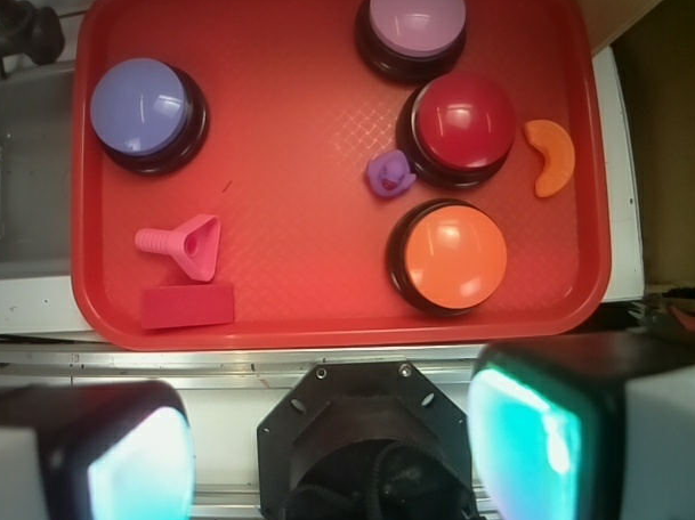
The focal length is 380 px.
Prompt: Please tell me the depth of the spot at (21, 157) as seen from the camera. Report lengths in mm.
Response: 279mm.

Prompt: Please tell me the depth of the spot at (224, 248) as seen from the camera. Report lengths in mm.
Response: 284mm.

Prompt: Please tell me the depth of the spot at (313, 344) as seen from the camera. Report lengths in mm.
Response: 277mm.

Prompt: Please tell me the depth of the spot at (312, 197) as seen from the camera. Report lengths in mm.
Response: 291mm.

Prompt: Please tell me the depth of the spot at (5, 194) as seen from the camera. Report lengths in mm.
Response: 277mm.

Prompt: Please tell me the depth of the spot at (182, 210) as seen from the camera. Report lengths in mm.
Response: 283mm.

